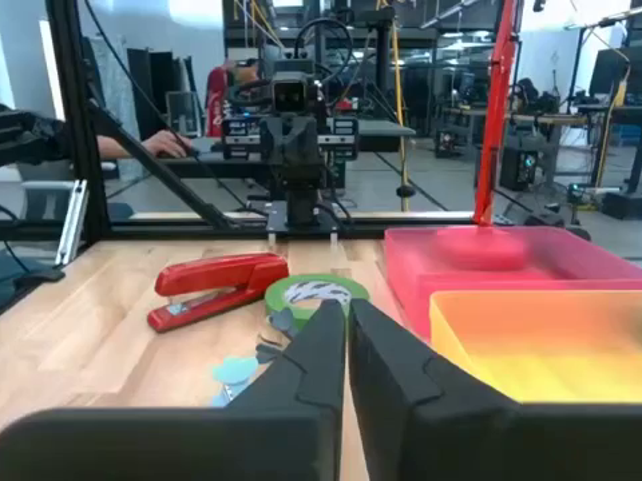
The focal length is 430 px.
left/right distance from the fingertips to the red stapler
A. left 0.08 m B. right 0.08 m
A
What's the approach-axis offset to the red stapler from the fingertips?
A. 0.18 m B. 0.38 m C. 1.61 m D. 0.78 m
B
